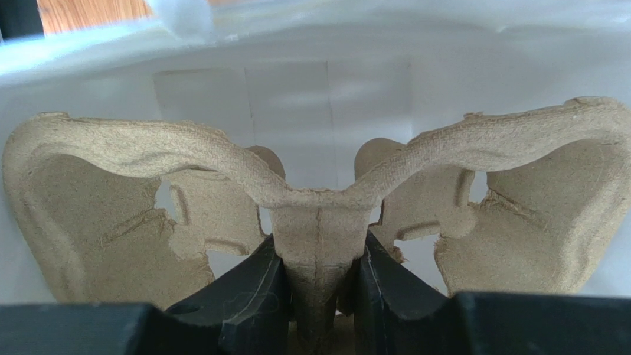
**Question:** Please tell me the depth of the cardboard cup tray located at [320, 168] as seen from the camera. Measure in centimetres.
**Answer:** 33.6 centimetres

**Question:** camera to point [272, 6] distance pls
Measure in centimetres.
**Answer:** 28.8 centimetres

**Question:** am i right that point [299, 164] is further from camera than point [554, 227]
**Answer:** yes

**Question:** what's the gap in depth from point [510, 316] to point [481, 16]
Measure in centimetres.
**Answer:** 28.3 centimetres

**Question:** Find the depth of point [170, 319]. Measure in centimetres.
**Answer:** 4.0 centimetres

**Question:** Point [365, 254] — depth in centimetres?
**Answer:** 10.7 centimetres

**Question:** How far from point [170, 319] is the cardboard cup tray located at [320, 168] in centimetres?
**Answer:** 29.7 centimetres

